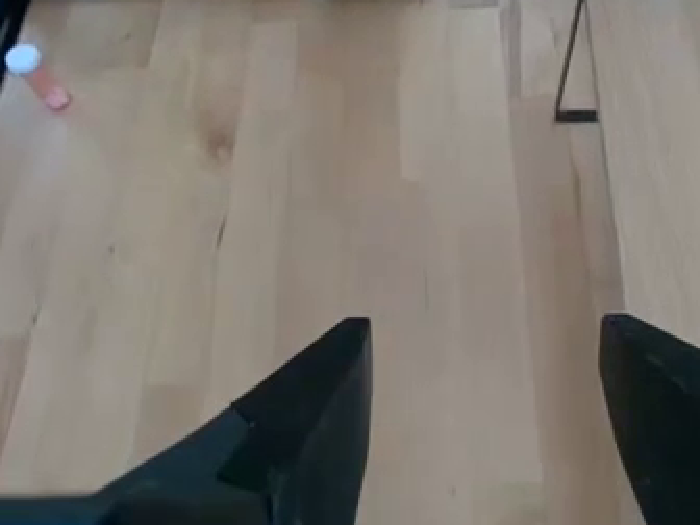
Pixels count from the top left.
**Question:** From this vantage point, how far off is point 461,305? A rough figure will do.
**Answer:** Approximately 50 centimeters.

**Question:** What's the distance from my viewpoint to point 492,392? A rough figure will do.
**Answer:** Approximately 46 centimeters.

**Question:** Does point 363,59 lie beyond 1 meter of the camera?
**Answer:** Nope.

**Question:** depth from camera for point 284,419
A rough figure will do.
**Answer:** Approximately 7 centimeters.

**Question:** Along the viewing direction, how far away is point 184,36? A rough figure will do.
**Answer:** Approximately 66 centimeters.

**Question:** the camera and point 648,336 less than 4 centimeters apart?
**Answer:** Nope.

